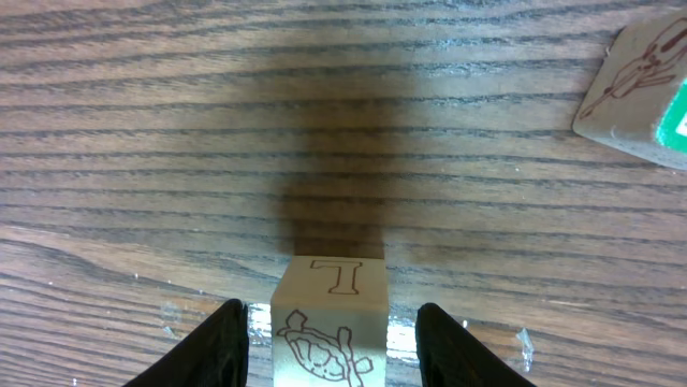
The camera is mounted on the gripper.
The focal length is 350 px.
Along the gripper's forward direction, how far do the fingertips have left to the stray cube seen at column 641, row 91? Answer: 0.7 cm.
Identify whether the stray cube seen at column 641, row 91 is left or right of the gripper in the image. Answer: Right.
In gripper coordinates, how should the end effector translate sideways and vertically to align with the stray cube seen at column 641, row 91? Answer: Right by 6.7 cm / up by 6.0 cm.
